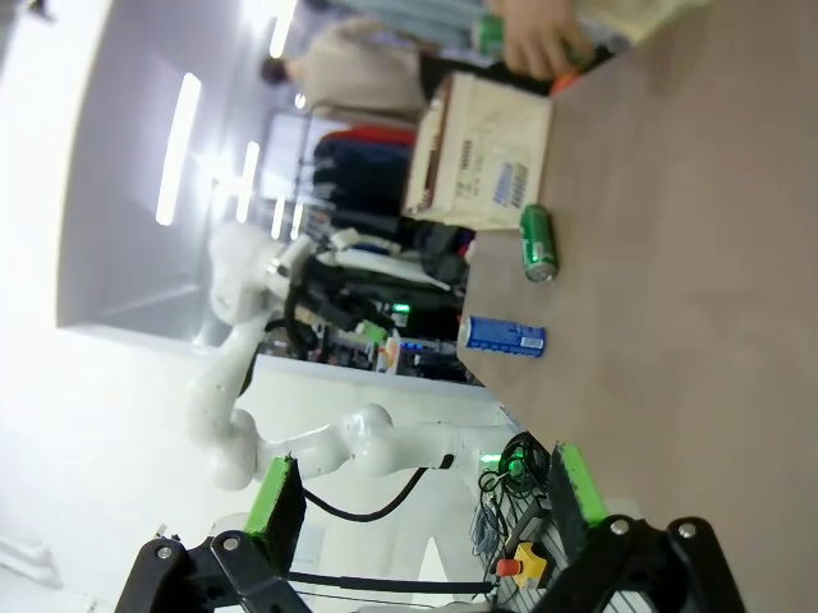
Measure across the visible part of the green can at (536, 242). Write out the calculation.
Actual span ≈ 5.1 cm
Endpoints: (522, 244), (554, 241)
Span in pixels = √((554 - 522)² + (244 - 241)²) = 32 px
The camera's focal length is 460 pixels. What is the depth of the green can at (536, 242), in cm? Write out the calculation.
Depth = focal length × actual span / span in pixels = 460 × 5.1 / 32 = 73.3 cm
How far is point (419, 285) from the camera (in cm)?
200.0
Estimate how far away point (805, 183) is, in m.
0.258
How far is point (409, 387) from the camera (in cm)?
188.9
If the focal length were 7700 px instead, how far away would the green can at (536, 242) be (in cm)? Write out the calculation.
Depth = focal length × actual span / span in pixels = 7700 × 5.1 / 32 = 1227.2 cm
